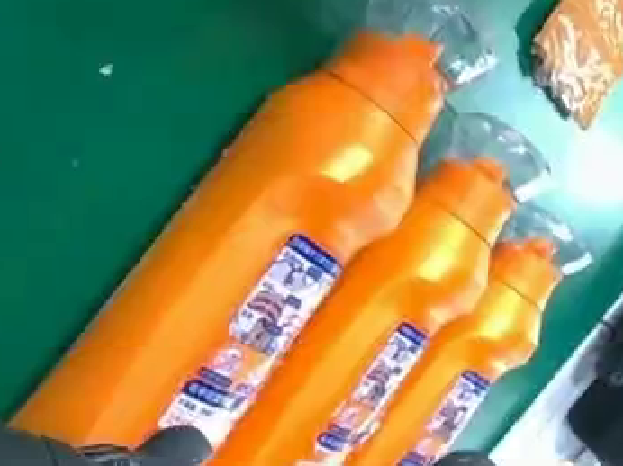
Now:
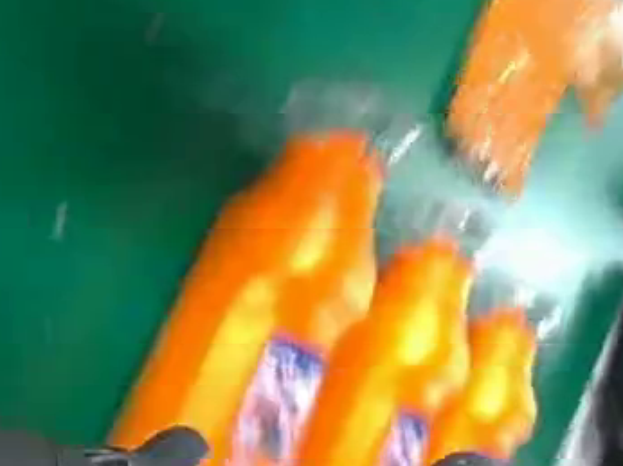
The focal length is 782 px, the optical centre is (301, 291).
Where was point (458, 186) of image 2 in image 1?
[526, 108]
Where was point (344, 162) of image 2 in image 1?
[413, 67]
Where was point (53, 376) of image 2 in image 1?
[70, 222]
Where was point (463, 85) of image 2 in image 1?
[564, 2]
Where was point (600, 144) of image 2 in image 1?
out of view
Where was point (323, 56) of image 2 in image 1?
out of view
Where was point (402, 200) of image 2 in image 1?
[462, 115]
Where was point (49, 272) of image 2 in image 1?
[85, 120]
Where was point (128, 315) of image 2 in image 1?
[157, 176]
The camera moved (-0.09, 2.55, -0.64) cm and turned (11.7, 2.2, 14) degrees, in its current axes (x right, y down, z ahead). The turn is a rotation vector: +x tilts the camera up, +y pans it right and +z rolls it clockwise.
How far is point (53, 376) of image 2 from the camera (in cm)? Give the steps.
Same point in image 1: (70, 222)
Lens distortion: small
Without the rotation = (70, 222) rotated by (-11.7, -2.2, -14) degrees = (44, 444)
Parallax in y = 444 − 376 = 68 px
Pixels from centre = 444 − 291 = 153 px
Depth = (focal length × move down − pixels from centre × move ahead) / parallax = (782 × 2.55 − 153 × (-0.64)) / 68 = (1994.1 − (-97.92)) / 68 = 2092.02 / 68 = 30.8 cm
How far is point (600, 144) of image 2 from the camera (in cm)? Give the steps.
Same point in image 1: out of view, so can't triangulate
Depth ≈ 68.9 cm
